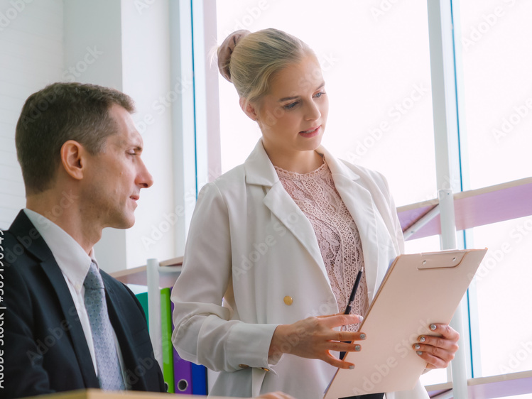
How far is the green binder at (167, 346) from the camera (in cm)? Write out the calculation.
Endpoints: (165, 288), (169, 392)
Real span ≈ 20.6 cm
Apparent span = sqrt((169 - 165)^2 + (392 - 288)^2) = 104 px
Focal length ≈ 1760 px
Distance = focal length * real span / apparent span = 1760 * 20.6 / 104 = 348.6 cm
